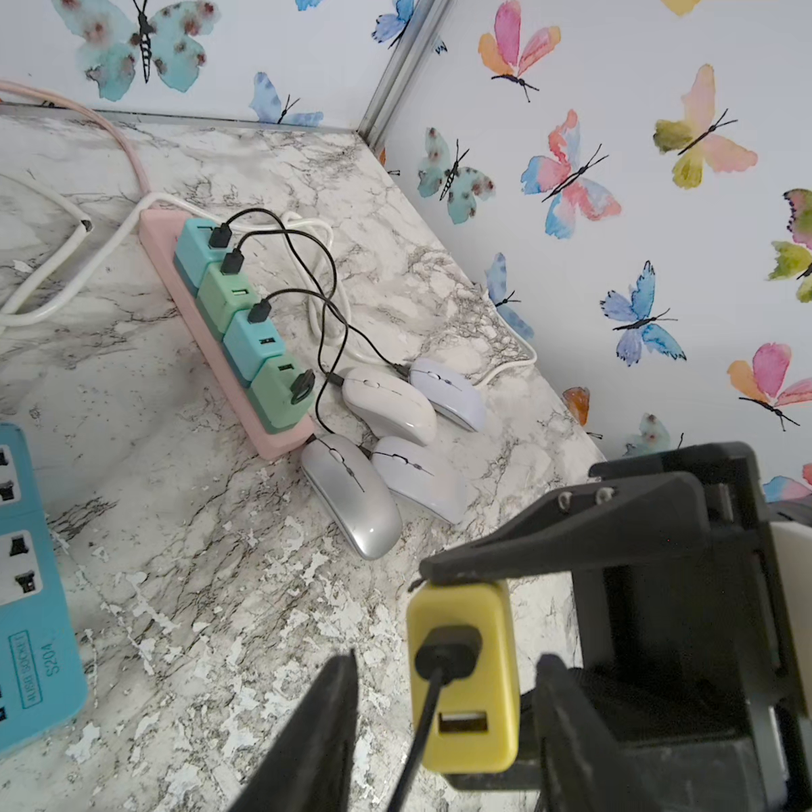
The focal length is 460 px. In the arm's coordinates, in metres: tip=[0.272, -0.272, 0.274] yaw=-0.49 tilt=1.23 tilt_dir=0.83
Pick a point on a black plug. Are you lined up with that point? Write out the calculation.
Black plug: pixel (448, 652)
Spot straight below the gripper: (178, 761)
Error right in the picture ≈ 0.007 m
Error up in the picture ≈ 0.006 m
Picture right, in the arm's axes = (cos(yaw), sin(yaw)) = (cos(-0.49), sin(-0.49)) = (0.882, -0.471)
Picture up, in the arm's axes = (-sin(yaw), cos(yaw)) = (0.471, 0.882)
Move = error right × picture right + error up × picture up = 0.007 × (0.882, -0.471) + 0.006 × (0.471, 0.882) = (0.009, 0.002) m
New position = tip + move = (0.272, -0.272) + (0.009, 0.002) = (0.281, -0.270) m
Length of the move = √(0.009² + 0.002²) = 0.009 m
Lined up (within 0.02 m)? 0.009 < 0.02, so yes
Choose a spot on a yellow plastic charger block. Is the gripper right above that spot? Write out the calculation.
Yellow plastic charger block: pixel (475, 725)
Spot straight below the gripper: (178, 761)
Error right in the picture ≈ 0.020 m
Error up in the picture ≈ -0.006 m (measured in the arm's xy plane; from this camera angle, the point appears above the landing spot)
Picture right, in the arm's axes = (cos(yaw), sin(yaw)) = (cos(-0.49), sin(-0.49)) = (0.882, -0.471)
Picture up, in the arm's axes = (-sin(yaw), cos(yaw)) = (0.471, 0.882)
Move = error right × picture right + error up × picture up = 0.020 × (0.882, -0.471) + (-0.006) × (0.471, 0.882) = (0.015, -0.015) m
New position = tip + move = (0.272, -0.272) + (0.015, -0.015) = (0.287, -0.287) m
Length of the move = √(0.015² + (-0.015)²) = 0.021 m
Lined up (within 0.02 m)? 0.021 ≥ 0.02, so no
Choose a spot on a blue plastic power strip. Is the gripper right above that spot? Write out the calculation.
Blue plastic power strip: pixel (10, 678)
Spot straight below the gripper: (178, 761)
Error right in the picture ≈ -0.091 m
Error up in the picture ≈ 0.025 m
Picture right, in the arm's axes = (cos(yaw), sin(yaw)) = (cos(-0.49), sin(-0.49)) = (0.882, -0.471)
Picture up, in the arm's axes = (-sin(yaw), cos(yaw)) = (0.471, 0.882)
Move = error right × picture right + error up × picture up = -0.091 × (0.882, -0.471) + 0.025 × (0.471, 0.882) = (-0.068, 0.065) m
New position = tip + move = (0.272, -0.272) + (-0.068, 0.065) = (0.204, -0.207) m
Length of the move = √((-0.068)² + 0.065²) = 0.094 m
Lined up (within 0.02 m)? 0.094 ≥ 0.02, so no
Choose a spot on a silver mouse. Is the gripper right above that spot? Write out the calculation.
Silver mouse: pixel (344, 478)
Spot straight below the gripper: (178, 761)
Error right in the picture ≈ 0.064 m
Error up in the picture ≈ 0.184 m
Picture right, in the arm's axes = (cos(yaw), sin(yaw)) = (cos(-0.49), sin(-0.49)) = (0.882, -0.471)
Picture up, in the arm's axes = (-sin(yaw), cos(yaw)) = (0.471, 0.882)
Move = error right × picture right + error up × picture up = 0.064 × (0.882, -0.471) + 0.184 × (0.471, 0.882) = (0.143, 0.132) m
New position = tip + move = (0.272, -0.272) + (0.143, 0.132) = (0.415, -0.140) m
Length of the move = √(0.143² + 0.132²) = 0.195 m
Lined up (within 0.02 m)? 0.195 ≥ 0.02, so no
